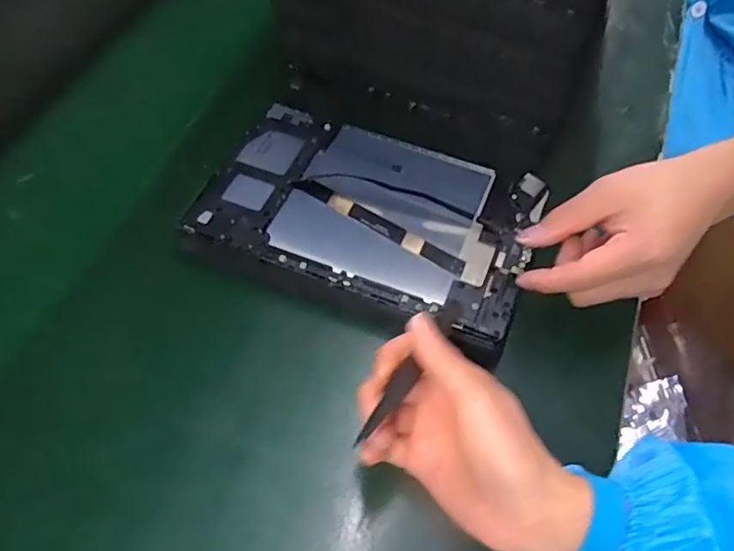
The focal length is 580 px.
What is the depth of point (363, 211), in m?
0.43
